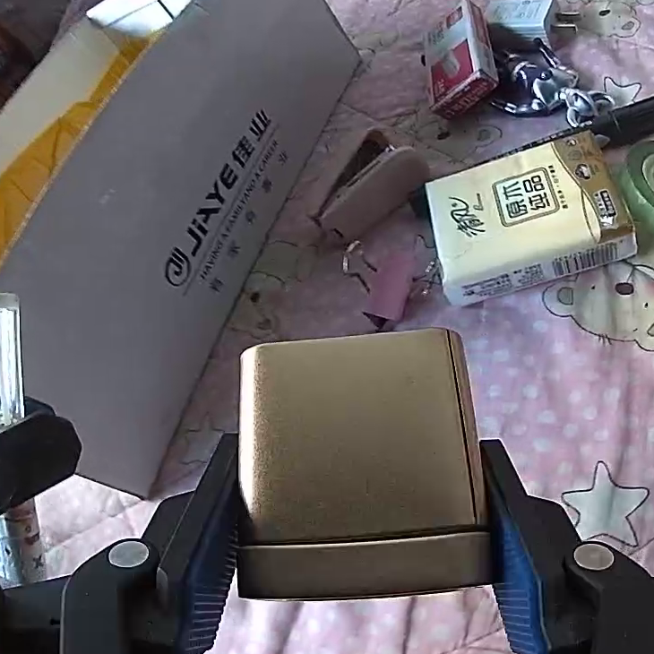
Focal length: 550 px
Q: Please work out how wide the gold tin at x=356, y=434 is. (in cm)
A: about 4.6 cm
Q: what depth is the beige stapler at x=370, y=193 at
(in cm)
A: about 25.7 cm
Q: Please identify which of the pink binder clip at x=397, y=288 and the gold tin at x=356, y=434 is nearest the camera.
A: the gold tin
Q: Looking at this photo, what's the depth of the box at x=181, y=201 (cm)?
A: about 24.1 cm
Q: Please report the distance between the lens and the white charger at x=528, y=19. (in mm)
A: about 264 mm
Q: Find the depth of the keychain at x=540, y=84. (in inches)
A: about 9.5 in
